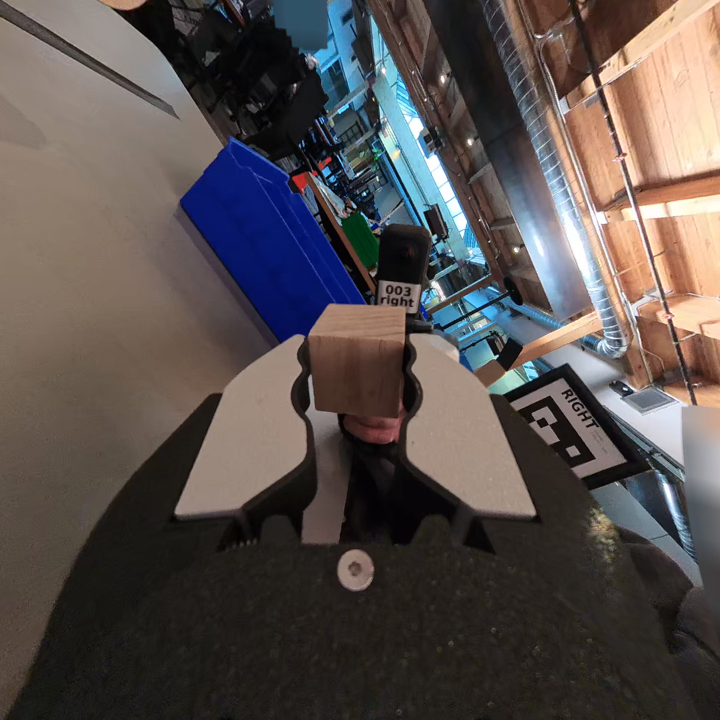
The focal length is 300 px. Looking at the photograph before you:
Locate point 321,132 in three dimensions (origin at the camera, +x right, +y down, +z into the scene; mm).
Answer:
(-586, -3495, 4649)

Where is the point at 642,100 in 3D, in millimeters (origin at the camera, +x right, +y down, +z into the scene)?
(2539, -2330, 2714)

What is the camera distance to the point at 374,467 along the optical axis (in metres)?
0.450

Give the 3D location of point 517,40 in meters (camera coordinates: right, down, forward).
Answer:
(1.421, -2.887, 2.728)

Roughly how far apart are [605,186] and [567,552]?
4766 millimetres

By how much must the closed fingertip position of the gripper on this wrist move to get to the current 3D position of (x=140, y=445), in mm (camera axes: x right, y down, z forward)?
(-142, 65, 54)

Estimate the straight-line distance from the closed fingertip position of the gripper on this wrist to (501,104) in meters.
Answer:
4.409

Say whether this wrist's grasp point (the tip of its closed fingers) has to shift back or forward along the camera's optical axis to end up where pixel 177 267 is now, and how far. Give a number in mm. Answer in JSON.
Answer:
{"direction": "forward", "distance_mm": 171}

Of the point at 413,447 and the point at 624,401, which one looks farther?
the point at 624,401

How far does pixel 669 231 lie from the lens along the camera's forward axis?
312.6 centimetres

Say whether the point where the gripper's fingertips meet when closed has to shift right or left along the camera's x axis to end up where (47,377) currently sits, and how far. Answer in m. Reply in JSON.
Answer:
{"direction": "left", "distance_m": 0.175}

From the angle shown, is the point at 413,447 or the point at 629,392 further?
the point at 629,392

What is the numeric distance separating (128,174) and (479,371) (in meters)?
2.787

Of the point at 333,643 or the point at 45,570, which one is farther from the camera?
the point at 45,570

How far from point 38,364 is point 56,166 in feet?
0.613

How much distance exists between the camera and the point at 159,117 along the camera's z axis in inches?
17.31

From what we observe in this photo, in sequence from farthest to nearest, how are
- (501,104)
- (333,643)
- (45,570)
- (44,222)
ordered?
(501,104) → (44,222) → (45,570) → (333,643)

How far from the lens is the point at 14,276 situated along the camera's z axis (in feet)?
0.592

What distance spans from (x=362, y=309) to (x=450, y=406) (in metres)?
0.072

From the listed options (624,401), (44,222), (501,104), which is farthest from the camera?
(624,401)

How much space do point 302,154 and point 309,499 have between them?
2141 millimetres

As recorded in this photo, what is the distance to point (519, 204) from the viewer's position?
3751 millimetres

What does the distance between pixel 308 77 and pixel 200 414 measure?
2456 mm

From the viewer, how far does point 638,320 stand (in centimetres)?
384.3

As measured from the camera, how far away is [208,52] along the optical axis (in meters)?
2.892

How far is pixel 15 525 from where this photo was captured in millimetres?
134

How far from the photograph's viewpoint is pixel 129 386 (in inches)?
8.23
